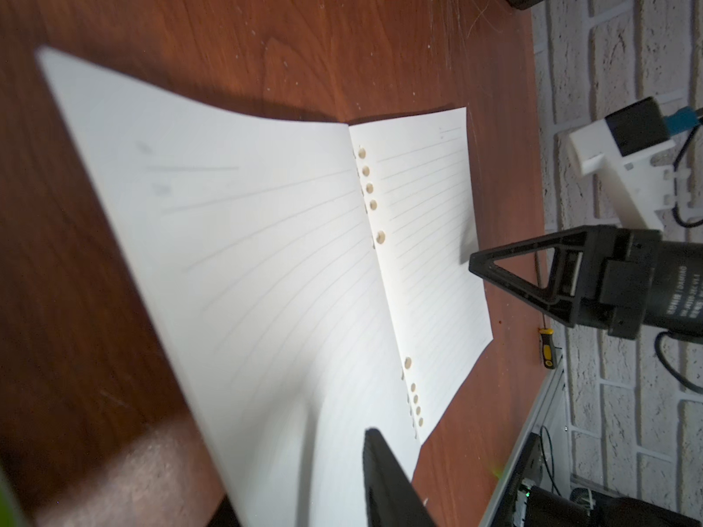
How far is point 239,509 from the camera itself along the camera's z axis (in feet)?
0.20

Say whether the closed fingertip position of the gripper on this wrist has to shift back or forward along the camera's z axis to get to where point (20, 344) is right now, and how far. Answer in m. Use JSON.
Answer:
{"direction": "back", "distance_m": 0.020}

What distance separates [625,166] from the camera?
216 millimetres

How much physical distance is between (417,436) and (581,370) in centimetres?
53.1

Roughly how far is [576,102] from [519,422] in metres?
0.45

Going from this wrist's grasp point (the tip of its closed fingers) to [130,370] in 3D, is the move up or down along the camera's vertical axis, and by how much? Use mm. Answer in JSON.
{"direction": "up", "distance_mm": 18}

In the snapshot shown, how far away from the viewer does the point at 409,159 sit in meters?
0.21

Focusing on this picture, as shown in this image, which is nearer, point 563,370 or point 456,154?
point 456,154

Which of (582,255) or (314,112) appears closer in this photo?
(314,112)

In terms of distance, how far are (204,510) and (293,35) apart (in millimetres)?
201

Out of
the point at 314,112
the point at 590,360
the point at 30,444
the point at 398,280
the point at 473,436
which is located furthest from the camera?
the point at 590,360

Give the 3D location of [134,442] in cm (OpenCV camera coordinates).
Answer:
(-7.5, 5.7, 9.3)

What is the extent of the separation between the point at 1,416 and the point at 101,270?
43 mm

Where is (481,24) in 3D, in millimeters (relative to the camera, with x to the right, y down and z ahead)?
(127, -222, 312)

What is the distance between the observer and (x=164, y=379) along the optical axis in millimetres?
100

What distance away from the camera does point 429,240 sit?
0.741ft

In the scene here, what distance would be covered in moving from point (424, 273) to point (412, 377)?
6.9cm

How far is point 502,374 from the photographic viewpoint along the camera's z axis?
0.36 meters

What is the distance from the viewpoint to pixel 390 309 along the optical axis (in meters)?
0.19

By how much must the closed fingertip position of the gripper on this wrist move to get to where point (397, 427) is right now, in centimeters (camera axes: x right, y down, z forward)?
(3.9, 5.0, 10.5)

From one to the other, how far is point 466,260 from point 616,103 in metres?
0.39

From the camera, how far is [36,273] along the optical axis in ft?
0.25

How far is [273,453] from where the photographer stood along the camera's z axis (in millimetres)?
119

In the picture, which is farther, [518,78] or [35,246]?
[518,78]

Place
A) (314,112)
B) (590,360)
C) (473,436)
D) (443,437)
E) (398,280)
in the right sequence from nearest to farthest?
1. (314,112)
2. (398,280)
3. (443,437)
4. (473,436)
5. (590,360)

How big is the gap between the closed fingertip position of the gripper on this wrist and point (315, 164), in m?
0.11

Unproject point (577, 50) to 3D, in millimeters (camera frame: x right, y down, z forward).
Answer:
(325, -289, 470)
